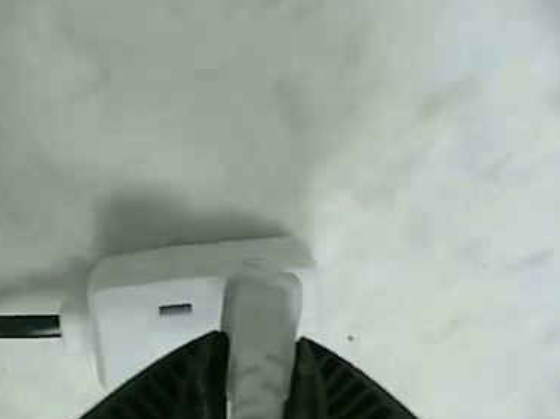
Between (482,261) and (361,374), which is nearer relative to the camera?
(361,374)

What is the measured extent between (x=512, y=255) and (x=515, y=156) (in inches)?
0.96

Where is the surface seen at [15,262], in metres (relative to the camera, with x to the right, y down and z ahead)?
(-0.060, 0.012, 0.153)

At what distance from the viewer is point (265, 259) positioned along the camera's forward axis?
151 millimetres

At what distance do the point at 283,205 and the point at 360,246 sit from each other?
0.021 m

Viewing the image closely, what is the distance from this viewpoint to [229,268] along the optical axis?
0.479ft

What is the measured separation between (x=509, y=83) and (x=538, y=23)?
14 millimetres

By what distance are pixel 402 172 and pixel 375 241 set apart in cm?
1.7

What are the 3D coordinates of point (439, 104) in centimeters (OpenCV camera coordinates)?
(3.6, -2.4, 15.6)

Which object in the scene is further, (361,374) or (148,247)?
(148,247)

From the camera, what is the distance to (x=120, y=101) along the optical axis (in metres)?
0.149

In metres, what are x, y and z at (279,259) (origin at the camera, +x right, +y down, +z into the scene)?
(0.000, 0.011, 0.151)

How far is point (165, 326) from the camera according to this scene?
0.475ft

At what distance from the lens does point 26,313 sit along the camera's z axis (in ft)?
0.510

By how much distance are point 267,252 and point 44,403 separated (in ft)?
0.216

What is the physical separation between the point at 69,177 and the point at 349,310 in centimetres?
7.3

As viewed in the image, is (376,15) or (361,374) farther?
(376,15)

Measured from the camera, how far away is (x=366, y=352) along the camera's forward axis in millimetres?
167

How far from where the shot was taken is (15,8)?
14.3 cm

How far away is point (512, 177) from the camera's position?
0.162 metres

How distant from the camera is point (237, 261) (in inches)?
5.86
